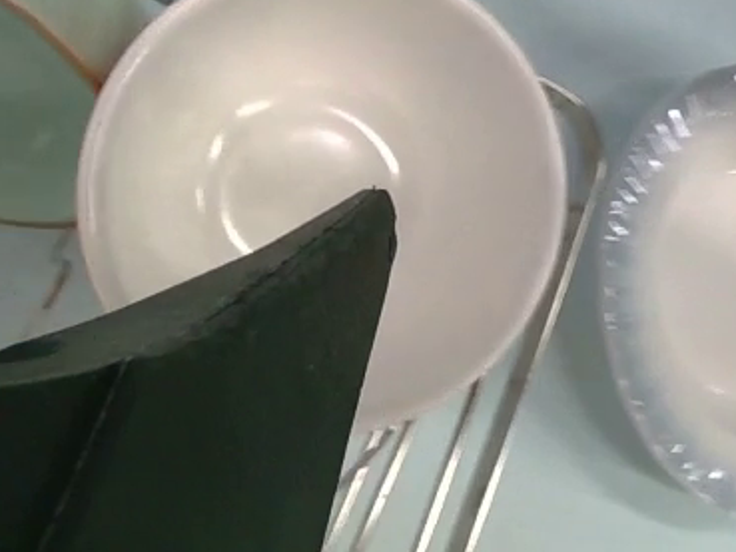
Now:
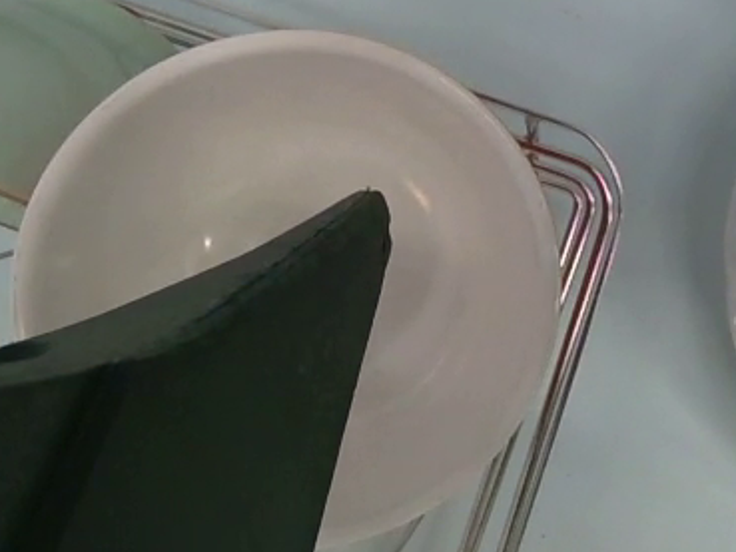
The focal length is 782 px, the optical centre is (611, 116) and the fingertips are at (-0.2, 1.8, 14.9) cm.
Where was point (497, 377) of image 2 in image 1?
[498, 291]
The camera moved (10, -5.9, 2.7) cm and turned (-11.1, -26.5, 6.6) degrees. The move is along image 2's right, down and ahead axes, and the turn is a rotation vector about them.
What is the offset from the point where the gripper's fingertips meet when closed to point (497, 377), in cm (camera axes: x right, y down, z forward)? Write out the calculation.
Match in image 1: (498, 291)
Lens distortion: small
Corrected for the turn = (498, 291) rotated by (11.1, 26.5, -6.6) degrees = (881, 129)
Parallax in x = 881 - 497 = 384 px
Pixels from centre = 881 - 611 = 270 px
Depth = (focal length · move right - pixels from centre · move ahead) / parallax = (782 · 10 - 270 · 2.7) / 384 = (7820 - 729) / 384 = 7091 / 384 = 18.5 cm
Right of the camera = (x - centre x) · depth / focal length = (497 - 611) · 18.5 / 782 = -2.7 cm
Down from the camera = (y - centre y) · depth / focal length = (377 - 116) · 18.5 / 782 = 6.2 cm
From the fingertips = (right, down, depth) - fingertips = (-2.7, 6.2, 18.5) - (-0.2, 1.8, 14.9) = (-2.5, 4.4, 3.6) cm
Between the fingers? no
